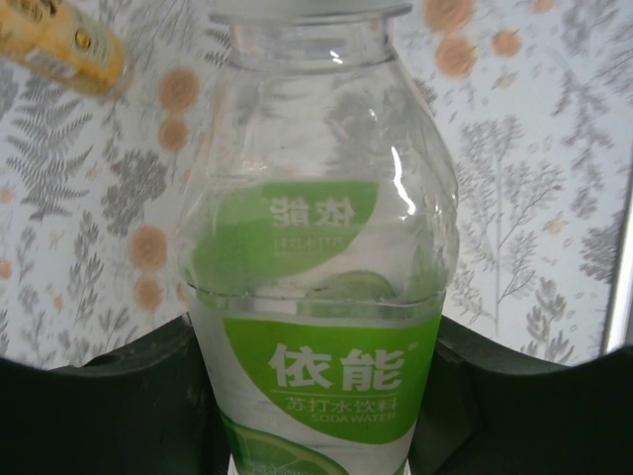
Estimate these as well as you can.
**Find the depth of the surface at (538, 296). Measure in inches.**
approx. 11.6 inches

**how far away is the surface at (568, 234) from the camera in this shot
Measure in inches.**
approx. 11.4 inches

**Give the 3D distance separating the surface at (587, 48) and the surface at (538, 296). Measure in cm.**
approx. 18.9 centimetres

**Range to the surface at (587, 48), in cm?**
approx. 28.7 centimetres

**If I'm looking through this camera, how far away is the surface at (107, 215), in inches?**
approx. 14.3 inches

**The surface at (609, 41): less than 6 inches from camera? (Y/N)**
N

